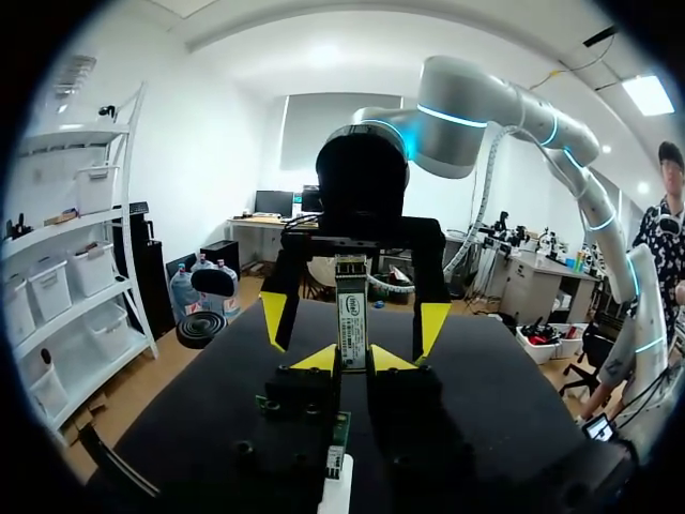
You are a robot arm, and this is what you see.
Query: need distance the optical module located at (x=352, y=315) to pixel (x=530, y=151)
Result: 371.9 centimeters
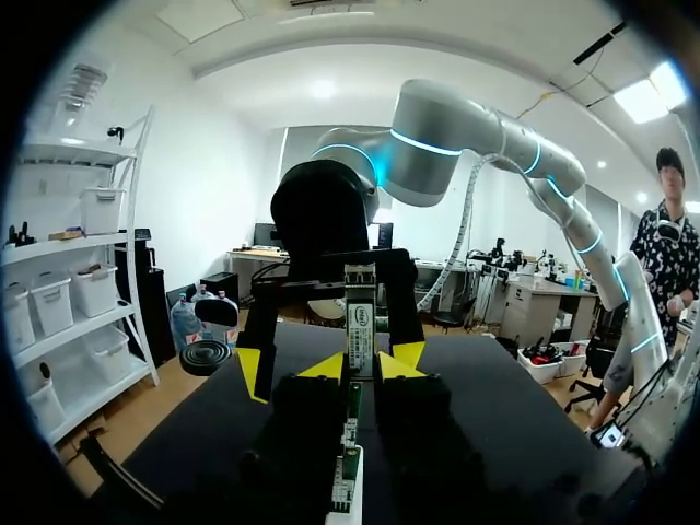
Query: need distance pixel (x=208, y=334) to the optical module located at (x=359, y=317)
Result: 202.5 centimeters
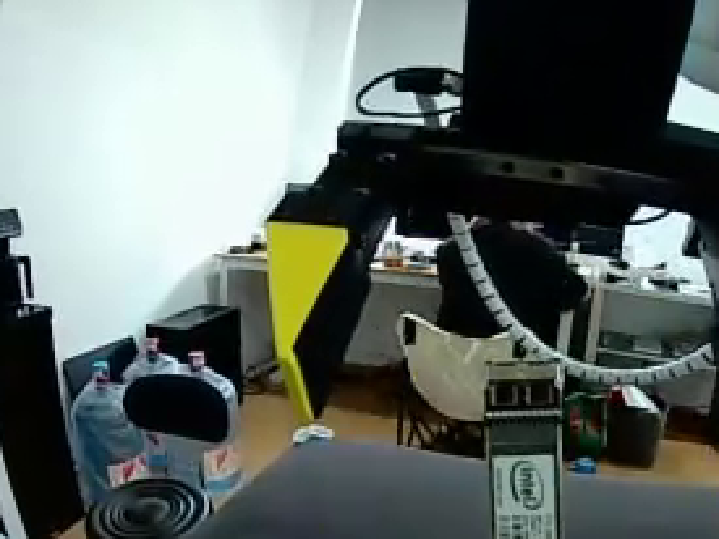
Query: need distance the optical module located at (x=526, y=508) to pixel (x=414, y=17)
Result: 334.2 centimeters
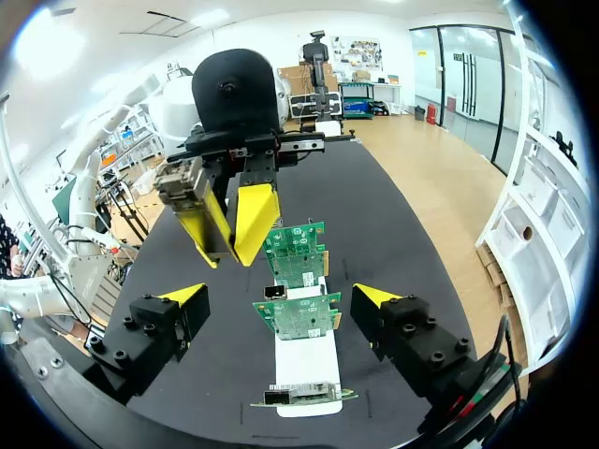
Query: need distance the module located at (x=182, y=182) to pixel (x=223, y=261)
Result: 33.4 centimeters
